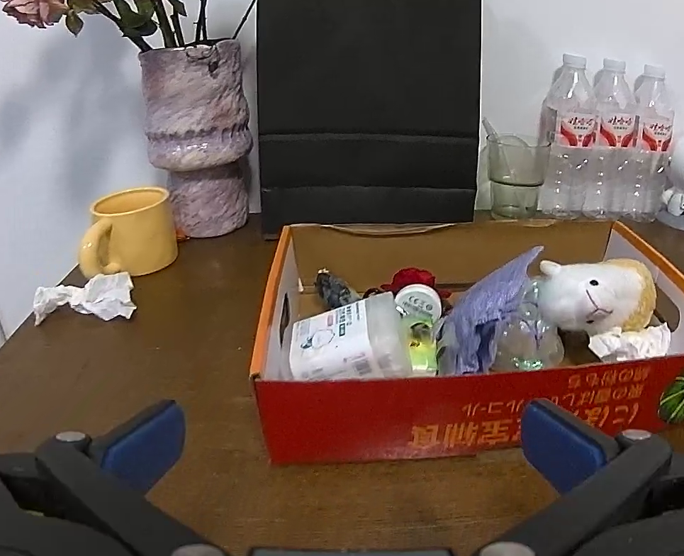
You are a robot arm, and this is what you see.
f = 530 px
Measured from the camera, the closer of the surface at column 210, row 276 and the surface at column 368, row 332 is the surface at column 368, row 332.
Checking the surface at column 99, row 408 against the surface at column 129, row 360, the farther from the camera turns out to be the surface at column 129, row 360.
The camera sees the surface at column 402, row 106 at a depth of 57cm.
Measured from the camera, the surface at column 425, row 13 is 53cm away.
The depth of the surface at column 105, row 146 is 72cm.
